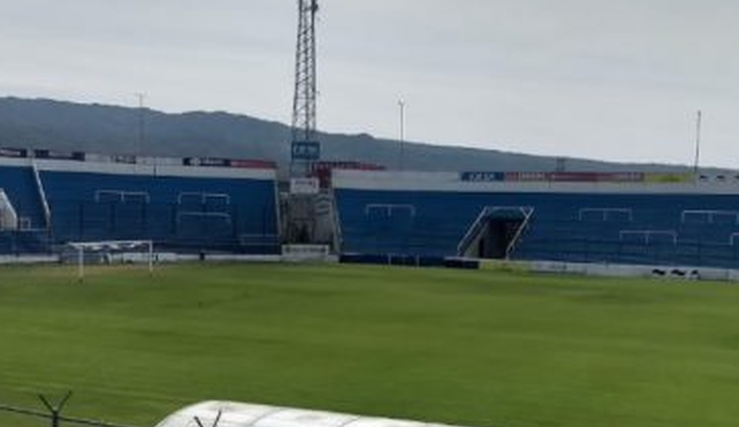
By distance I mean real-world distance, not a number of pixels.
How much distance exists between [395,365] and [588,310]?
1828cm

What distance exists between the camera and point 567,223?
78956mm

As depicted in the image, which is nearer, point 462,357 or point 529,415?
point 529,415

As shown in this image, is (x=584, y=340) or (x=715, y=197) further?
(x=715, y=197)

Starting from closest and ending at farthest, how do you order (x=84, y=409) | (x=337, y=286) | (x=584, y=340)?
(x=84, y=409) < (x=584, y=340) < (x=337, y=286)

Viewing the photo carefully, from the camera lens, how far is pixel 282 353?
3041 cm

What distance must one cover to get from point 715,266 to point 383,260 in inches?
873

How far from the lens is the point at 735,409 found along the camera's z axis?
24.1 m

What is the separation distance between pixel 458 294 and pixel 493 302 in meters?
4.17

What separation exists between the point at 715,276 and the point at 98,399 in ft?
172

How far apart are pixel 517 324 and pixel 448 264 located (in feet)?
114

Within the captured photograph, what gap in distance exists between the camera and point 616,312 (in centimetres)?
4458

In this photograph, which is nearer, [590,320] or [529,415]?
[529,415]

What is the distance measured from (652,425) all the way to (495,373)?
638 centimetres

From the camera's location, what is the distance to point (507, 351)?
3214cm

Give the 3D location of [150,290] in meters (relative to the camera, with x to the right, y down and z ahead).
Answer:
(-9.88, 3.48, 48.31)

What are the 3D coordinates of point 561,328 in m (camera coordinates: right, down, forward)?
(6.79, 4.09, 38.29)

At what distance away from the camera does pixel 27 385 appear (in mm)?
24177

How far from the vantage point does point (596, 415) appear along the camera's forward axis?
22.8m

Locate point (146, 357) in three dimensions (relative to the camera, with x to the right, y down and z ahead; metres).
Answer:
(-6.01, 3.88, 28.79)

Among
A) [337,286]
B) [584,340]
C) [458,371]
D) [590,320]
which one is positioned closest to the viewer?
[458,371]

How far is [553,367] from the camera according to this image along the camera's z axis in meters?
29.1

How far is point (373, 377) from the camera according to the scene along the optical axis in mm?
26761
